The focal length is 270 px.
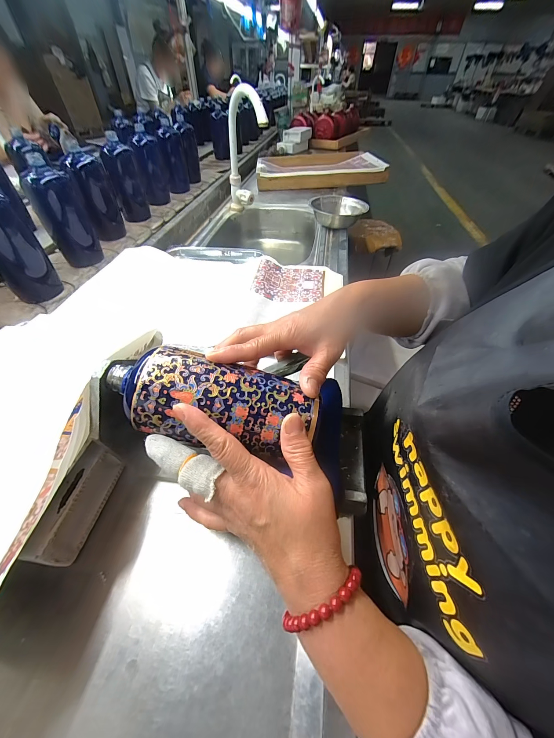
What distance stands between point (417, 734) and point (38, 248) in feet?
2.448

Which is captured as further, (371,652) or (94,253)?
(94,253)

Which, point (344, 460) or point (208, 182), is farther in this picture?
point (208, 182)

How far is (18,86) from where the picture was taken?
1198 millimetres

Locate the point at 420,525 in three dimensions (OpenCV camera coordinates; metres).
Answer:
(0.104, 0.114, 0.195)

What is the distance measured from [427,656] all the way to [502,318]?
234 millimetres

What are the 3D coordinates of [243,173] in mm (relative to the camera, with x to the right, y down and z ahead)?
(-178, -1033, 1393)

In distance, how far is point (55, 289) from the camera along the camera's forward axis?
52.6 cm

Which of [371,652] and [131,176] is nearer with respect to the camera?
[371,652]

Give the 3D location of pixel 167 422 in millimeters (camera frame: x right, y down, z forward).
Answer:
(-88, 43, 213)

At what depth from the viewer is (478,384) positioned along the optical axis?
0.546 feet

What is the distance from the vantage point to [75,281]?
55.0cm

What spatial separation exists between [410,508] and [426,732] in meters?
0.110

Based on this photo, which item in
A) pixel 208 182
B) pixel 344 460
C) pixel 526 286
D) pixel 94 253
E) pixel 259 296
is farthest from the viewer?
pixel 208 182

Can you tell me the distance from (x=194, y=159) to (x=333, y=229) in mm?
675

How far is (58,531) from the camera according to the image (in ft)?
0.757

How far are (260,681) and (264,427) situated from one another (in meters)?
0.186

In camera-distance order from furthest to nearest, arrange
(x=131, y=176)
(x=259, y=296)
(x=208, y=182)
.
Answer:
(x=208, y=182) > (x=131, y=176) > (x=259, y=296)

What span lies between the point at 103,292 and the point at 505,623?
65.0cm

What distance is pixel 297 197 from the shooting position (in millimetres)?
968

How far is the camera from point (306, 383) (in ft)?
0.756

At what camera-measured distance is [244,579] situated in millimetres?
239

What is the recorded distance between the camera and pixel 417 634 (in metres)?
0.206
